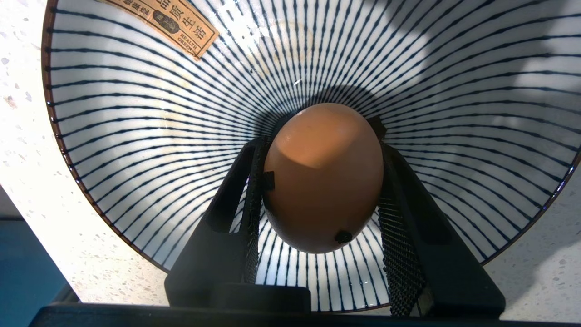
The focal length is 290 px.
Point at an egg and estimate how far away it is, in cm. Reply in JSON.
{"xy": [323, 164], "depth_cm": 8.9}
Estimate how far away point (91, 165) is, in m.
0.115
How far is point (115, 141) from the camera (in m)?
0.119
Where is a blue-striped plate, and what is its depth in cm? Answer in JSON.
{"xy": [459, 67], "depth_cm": 10.6}
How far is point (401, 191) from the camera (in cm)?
8.8
